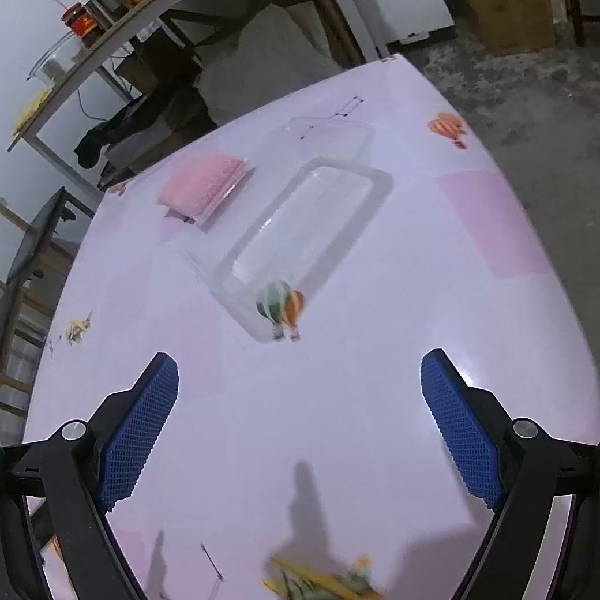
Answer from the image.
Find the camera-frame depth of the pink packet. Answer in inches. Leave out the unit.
14.0
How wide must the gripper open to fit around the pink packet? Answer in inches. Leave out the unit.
3.5
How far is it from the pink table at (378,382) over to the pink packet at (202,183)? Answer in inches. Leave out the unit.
10.6
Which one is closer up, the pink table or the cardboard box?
pink table
